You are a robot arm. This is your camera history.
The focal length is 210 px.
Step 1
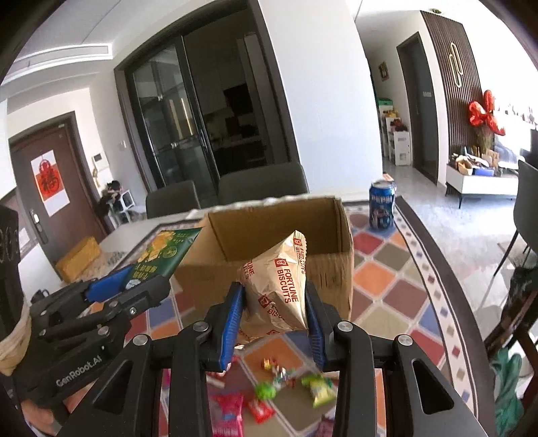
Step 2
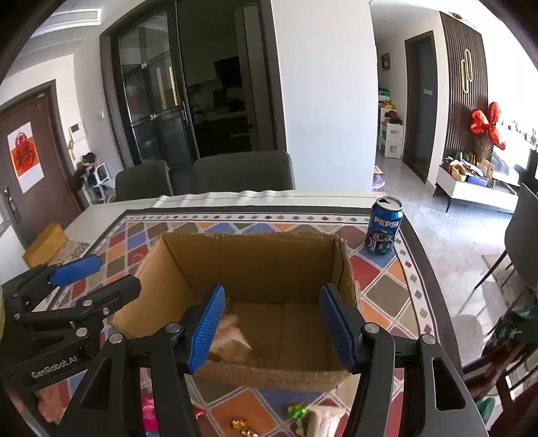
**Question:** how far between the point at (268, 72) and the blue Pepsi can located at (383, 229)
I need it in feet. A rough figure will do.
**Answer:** 4 feet

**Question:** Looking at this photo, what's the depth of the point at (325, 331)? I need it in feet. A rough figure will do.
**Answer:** 1 foot

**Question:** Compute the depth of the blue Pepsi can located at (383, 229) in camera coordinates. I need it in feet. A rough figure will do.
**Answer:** 1 foot

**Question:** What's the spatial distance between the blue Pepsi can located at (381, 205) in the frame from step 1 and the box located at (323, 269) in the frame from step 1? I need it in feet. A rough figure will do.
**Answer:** 1 foot

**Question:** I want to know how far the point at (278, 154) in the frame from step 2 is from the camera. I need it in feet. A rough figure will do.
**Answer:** 2 feet

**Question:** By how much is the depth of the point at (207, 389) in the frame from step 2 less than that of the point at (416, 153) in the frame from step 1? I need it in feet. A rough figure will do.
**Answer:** 8 feet

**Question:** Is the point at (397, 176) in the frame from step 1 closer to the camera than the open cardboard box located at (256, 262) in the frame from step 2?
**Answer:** no

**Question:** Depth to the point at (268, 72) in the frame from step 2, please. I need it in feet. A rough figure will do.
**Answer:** 3 feet

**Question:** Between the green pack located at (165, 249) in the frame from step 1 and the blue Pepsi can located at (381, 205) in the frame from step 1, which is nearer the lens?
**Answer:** the green pack

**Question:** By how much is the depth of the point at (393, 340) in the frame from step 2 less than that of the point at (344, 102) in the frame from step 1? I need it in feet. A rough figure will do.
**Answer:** 3 feet

